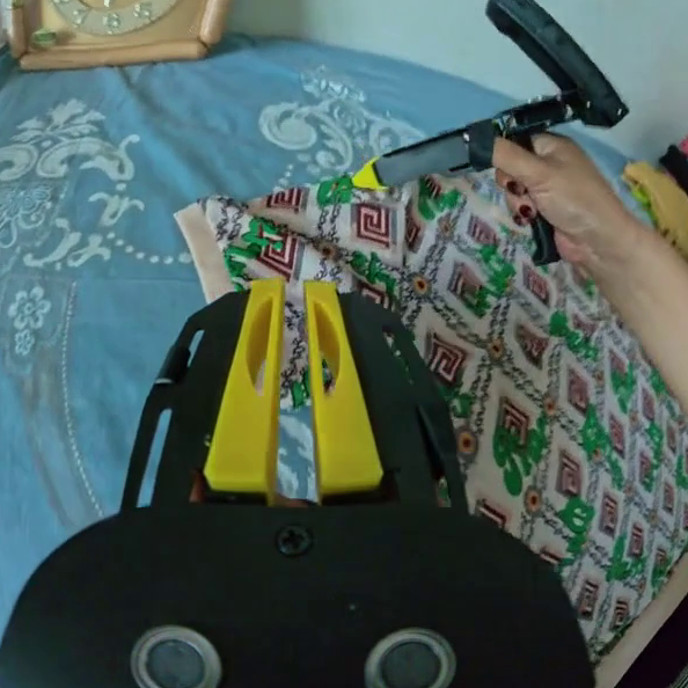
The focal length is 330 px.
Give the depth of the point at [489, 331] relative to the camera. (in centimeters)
28.7 cm.
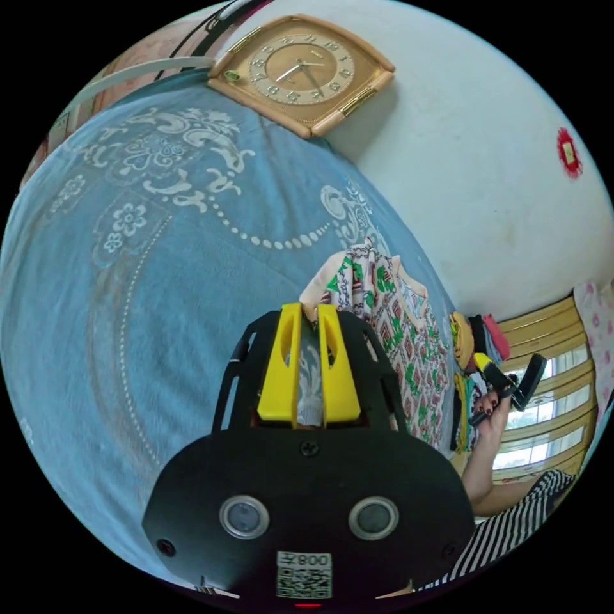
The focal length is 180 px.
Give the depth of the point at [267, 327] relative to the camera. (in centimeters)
10.0 cm.
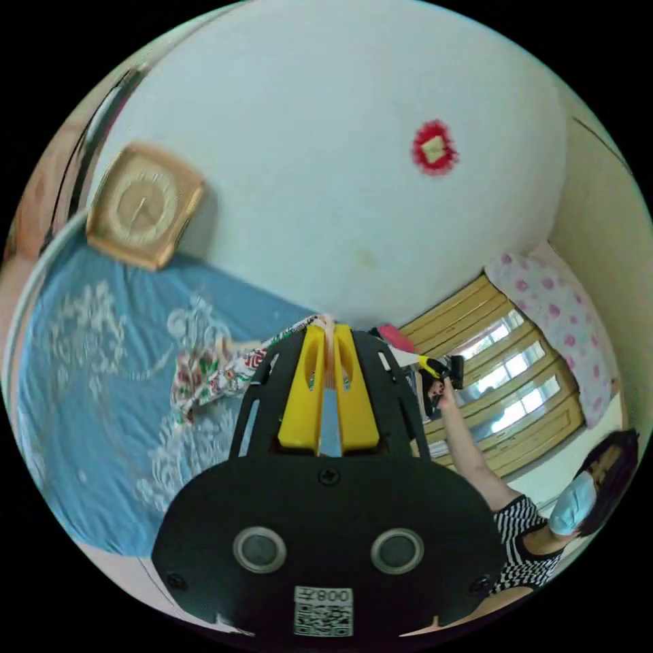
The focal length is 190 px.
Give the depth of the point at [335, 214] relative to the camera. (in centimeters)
66.5 cm.
